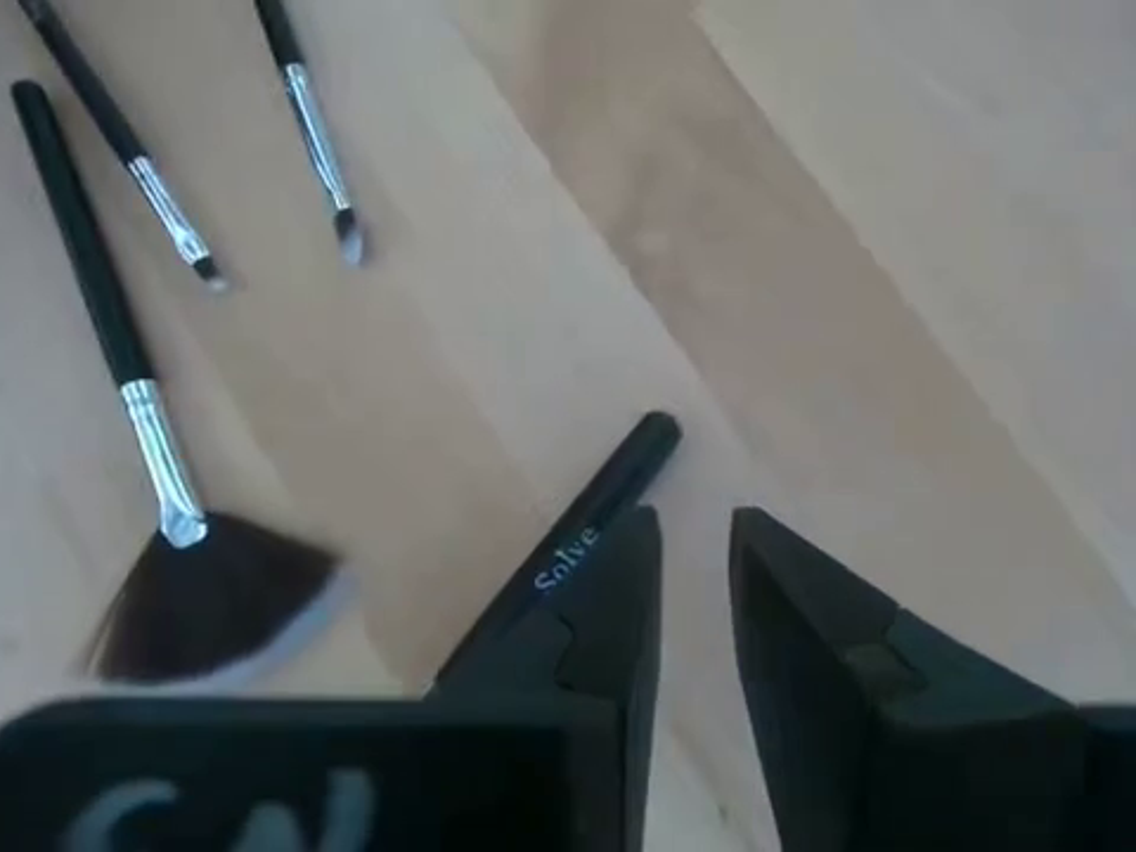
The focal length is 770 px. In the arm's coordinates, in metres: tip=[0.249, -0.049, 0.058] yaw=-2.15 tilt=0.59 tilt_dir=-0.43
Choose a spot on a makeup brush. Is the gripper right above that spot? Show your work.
Makeup brush: at (233, 590)
Where the gripper would land: (707, 572)
Gap right in the image ≈ -0.106 m
Gap up in the image ≈ -0.005 m
Image right, in the arm's axes = (cos(yaw), sin(yaw)) = (cos(-2.15), sin(-2.15)) = (-0.547, -0.837)
Image up, in the arm's axes = (-sin(yaw), cos(yaw)) = (0.837, -0.547)
Move = gap right × image right + gap up × image up = -0.106 × (-0.547, -0.837) + (-0.005) × (0.837, -0.547) = (0.054, 0.091) m
Target = tip + move = (0.249, -0.049) + (0.054, 0.091) = (0.303, 0.042) m
Distance to move = √(0.054² + 0.091²) = 0.106 m
Lined up (within 0.02 m)? 0.106 ≥ 0.02, so no
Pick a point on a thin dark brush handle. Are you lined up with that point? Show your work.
Thin dark brush handle: at (91, 256)
Where the gripper would land: (707, 572)
Gap right in the image ≈ -0.145 m
Gap up in the image ≈ 0.074 m
Image right, in the arm's axes = (cos(yaw), sin(yaw)) = (cos(-2.15), sin(-2.15)) = (-0.547, -0.837)
Image up, in the arm's axes = (-sin(yaw), cos(yaw)) = (0.837, -0.547)
Move = gap right × image right + gap up × image up = -0.145 × (-0.547, -0.837) + 0.074 × (0.837, -0.547) = (0.141, 0.081) m
Target = tip + move = (0.249, -0.049) + (0.141, 0.081) = (0.390, 0.032) m
Distance to move = √(0.141² + 0.081²) = 0.163 m
Lined up (within 0.02 m)? 0.163 ≥ 0.02, so no
